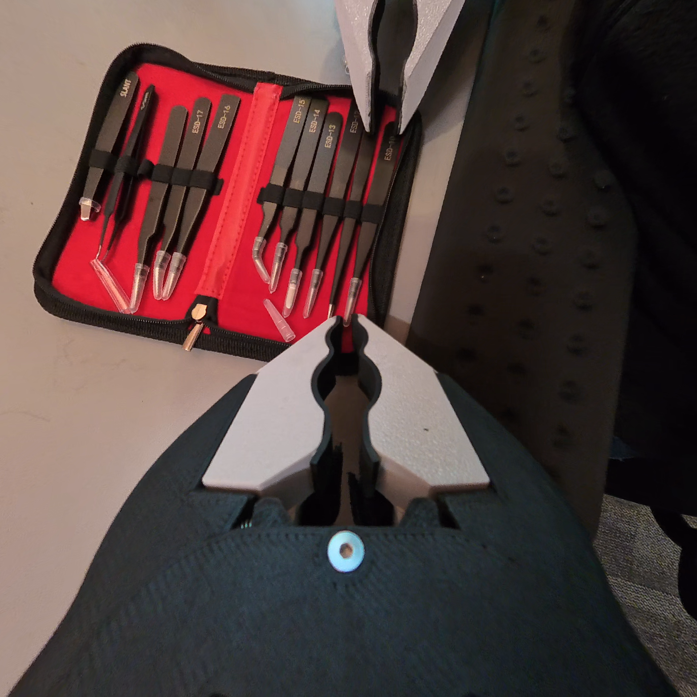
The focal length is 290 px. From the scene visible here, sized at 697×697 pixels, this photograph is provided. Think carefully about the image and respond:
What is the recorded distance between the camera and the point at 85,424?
0.152 meters

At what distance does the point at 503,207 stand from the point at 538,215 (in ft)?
0.057

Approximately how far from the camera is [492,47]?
0.559 feet

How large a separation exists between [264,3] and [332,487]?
0.303m

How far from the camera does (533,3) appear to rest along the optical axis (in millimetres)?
166

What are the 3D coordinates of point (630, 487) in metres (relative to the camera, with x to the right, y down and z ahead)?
(0.332, 0.163, 0.344)

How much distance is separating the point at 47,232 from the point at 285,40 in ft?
0.616

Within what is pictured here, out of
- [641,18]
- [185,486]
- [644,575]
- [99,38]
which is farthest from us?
[644,575]

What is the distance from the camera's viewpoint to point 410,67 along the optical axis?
0.140m

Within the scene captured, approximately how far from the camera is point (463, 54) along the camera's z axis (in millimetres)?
184

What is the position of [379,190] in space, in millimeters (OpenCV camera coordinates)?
(17, -88, 162)

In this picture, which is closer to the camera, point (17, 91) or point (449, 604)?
point (449, 604)

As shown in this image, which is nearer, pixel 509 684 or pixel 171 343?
pixel 509 684

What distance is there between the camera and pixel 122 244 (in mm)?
164

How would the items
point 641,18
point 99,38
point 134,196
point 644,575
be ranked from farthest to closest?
1. point 644,575
2. point 99,38
3. point 134,196
4. point 641,18

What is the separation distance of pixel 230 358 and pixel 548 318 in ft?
0.526

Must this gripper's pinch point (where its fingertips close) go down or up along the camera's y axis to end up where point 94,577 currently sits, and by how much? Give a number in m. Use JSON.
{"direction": "down", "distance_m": 0.054}

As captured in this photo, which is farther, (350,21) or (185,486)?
(350,21)

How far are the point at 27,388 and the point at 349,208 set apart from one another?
197 mm

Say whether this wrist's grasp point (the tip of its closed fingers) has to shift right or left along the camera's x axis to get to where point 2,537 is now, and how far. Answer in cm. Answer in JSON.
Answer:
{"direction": "left", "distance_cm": 17.1}

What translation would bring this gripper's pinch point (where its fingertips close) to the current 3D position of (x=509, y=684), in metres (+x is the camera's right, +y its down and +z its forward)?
(0.020, 0.058, -0.115)

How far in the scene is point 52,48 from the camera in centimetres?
18.9

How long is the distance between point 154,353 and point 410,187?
0.167 metres

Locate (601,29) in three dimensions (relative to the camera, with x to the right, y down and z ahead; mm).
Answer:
(114, -144, 132)

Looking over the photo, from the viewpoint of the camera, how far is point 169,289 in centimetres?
15.5

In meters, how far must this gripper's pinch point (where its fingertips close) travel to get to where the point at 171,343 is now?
0.097

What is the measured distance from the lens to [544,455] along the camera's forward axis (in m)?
0.129
